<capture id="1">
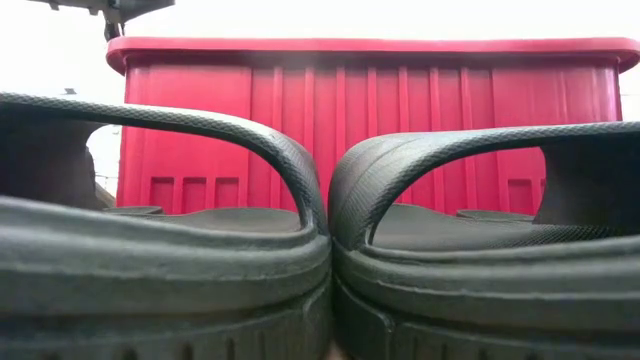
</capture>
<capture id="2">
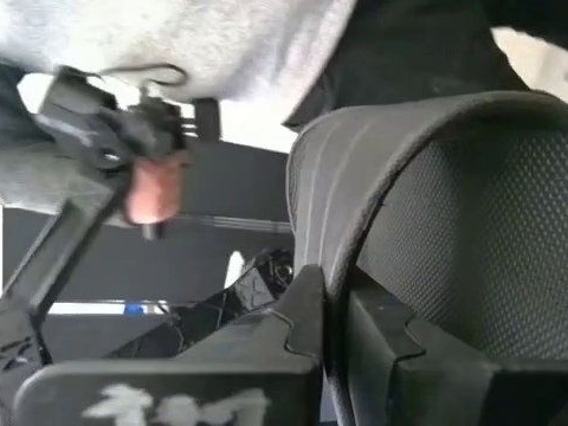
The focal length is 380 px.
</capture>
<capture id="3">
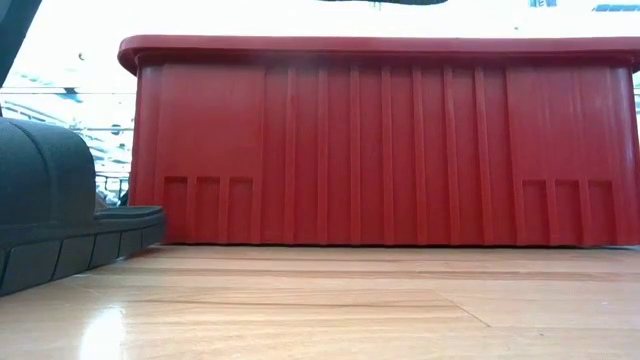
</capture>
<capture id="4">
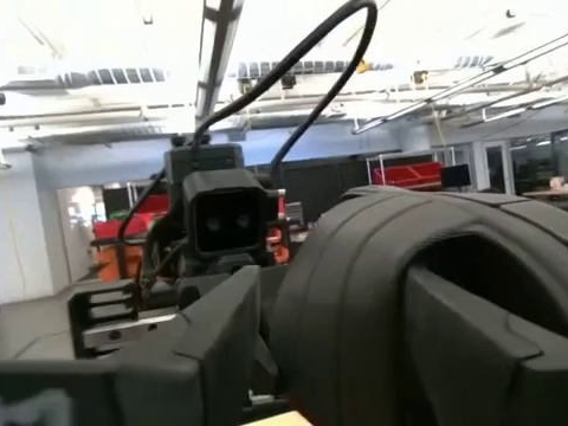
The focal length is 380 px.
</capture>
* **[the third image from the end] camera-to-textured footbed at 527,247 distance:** 127 mm
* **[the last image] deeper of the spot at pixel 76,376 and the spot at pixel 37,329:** the spot at pixel 37,329
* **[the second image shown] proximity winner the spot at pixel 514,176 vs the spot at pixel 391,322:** the spot at pixel 391,322
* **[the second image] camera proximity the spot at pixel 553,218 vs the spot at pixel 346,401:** the spot at pixel 346,401
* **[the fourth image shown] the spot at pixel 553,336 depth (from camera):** 63 mm
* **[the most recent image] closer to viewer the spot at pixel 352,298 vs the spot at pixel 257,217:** the spot at pixel 352,298
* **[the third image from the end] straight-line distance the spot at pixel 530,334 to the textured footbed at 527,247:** 30 mm
